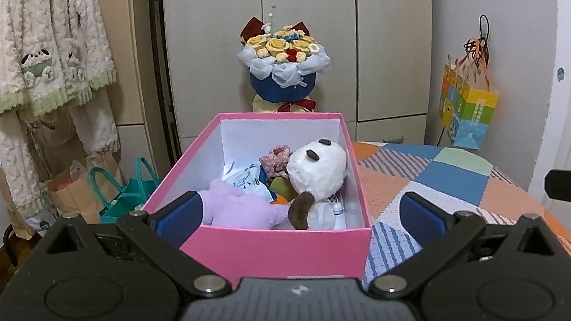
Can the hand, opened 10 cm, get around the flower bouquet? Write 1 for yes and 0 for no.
0
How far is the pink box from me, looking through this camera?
23.5 cm.
